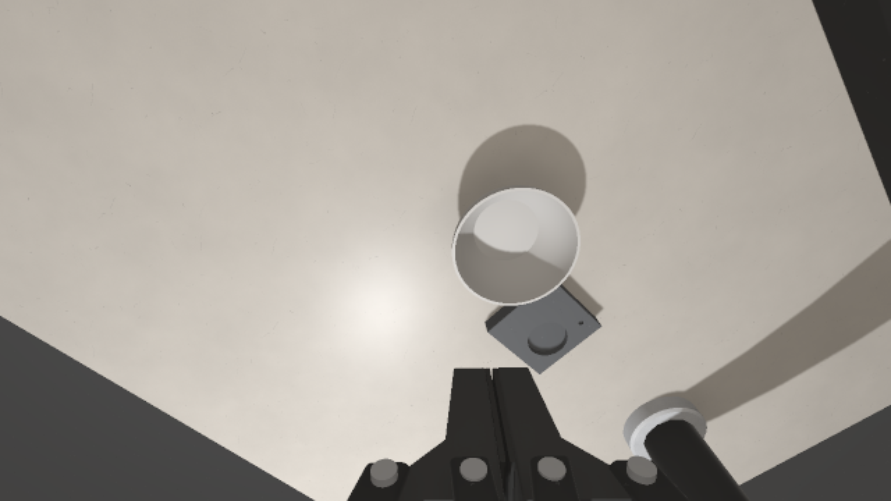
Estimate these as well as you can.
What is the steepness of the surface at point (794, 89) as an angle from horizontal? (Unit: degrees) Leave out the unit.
0

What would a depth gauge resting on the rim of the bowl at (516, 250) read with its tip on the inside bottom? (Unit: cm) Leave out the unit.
4.1

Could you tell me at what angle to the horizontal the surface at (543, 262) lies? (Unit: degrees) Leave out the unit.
57

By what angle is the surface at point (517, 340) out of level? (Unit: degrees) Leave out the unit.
0

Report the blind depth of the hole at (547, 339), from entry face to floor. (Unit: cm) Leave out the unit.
0.7

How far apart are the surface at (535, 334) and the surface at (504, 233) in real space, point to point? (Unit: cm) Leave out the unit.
11.4

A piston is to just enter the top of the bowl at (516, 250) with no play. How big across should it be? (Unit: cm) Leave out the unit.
9.9

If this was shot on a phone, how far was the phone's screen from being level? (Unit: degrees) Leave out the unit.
25

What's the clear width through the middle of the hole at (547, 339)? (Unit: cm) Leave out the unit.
4.0

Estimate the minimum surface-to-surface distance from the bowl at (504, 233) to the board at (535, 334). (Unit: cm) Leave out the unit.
1.5

